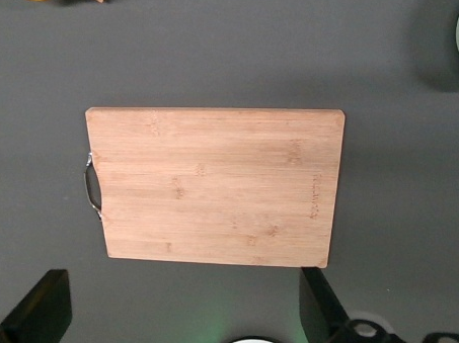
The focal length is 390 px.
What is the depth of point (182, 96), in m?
0.50
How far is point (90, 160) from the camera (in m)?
0.55
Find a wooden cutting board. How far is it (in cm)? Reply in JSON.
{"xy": [204, 185], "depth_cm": 53.8}
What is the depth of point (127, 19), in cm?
47.5
